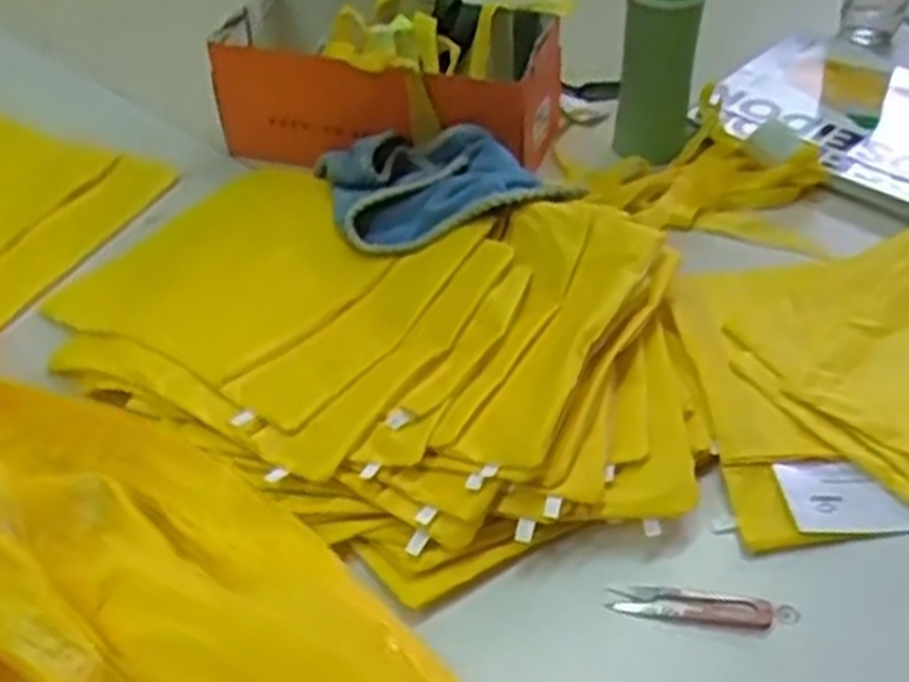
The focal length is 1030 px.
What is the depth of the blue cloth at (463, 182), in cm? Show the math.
Edges: (316, 167), (578, 192)
Physical span ≈ 22.9 cm
Apparent span = sqrt((578 - 316)^2 + (192 - 167)^2) = 263 px
Distance = focal length * physical span / apparent span = 1030 * 22.9 / 263 = 89.7 cm
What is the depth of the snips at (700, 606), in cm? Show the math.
Edges: (608, 593), (796, 619)
Physical span ≈ 11.9 cm
Apparent span = sqrt((796 - 608)^2 + (619 - 593)^2) = 190 px
Distance = focal length * physical span / apparent span = 1030 * 11.9 / 190 = 64.5 cm
